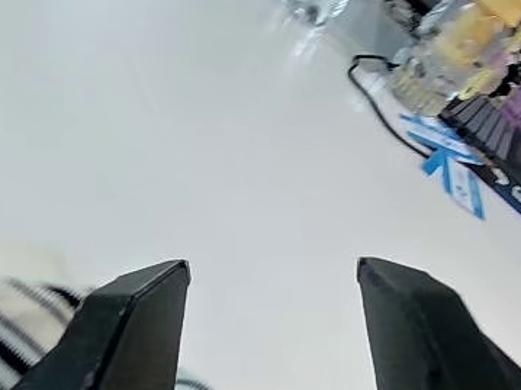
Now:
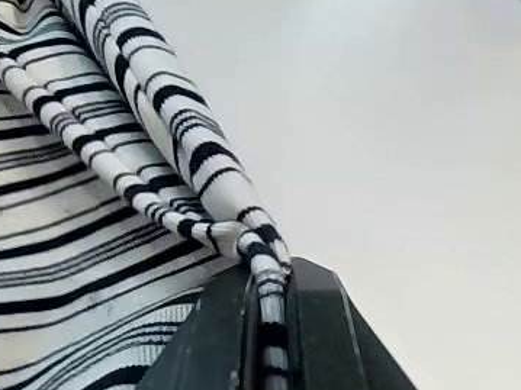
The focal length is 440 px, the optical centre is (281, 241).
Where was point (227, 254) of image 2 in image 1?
moved
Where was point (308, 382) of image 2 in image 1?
on the gripper
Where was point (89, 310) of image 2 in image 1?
out of view
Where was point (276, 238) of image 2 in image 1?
moved
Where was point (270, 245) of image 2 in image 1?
moved
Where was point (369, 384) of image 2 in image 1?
on the gripper
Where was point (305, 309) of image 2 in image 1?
on the gripper
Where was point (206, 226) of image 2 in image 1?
moved
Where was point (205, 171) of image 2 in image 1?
moved
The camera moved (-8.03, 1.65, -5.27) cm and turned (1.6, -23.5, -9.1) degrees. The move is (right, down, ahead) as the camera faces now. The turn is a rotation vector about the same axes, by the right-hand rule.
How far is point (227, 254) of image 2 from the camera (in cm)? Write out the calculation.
In image 1: it moved, so can't triangulate
Estimated depth ≈ 9.1 cm
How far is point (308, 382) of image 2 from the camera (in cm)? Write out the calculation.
In image 1: it moves with the camera, so can't triangulate
Estimated depth ≈ 6.1 cm
